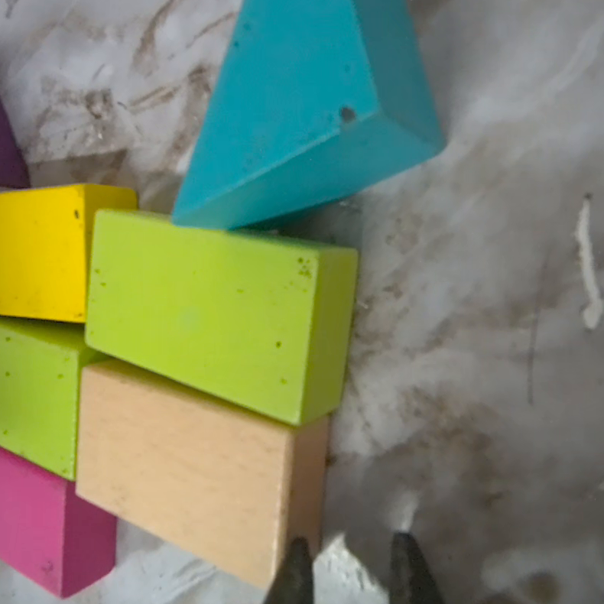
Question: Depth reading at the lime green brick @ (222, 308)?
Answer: Roughly 0.097 metres

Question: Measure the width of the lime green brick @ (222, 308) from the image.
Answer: Roughly 0.029 metres

